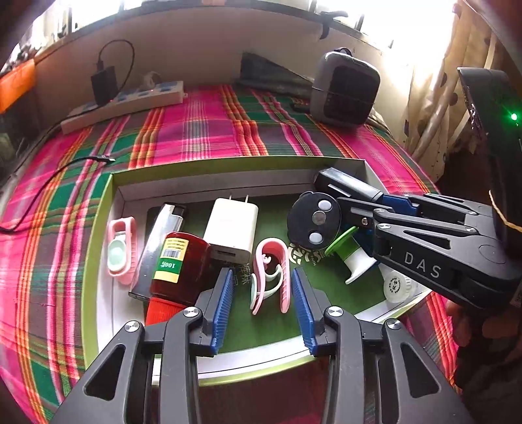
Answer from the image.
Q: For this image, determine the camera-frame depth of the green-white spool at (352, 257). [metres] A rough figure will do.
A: about 0.14 metres
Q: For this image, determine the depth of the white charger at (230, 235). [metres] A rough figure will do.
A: about 0.13 metres
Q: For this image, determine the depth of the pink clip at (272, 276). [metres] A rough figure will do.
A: about 0.12 metres
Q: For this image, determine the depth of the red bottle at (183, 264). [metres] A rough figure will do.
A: about 0.10 metres
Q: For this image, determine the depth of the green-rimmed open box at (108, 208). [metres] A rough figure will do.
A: about 0.12 metres
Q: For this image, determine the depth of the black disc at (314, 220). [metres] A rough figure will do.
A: about 0.14 metres
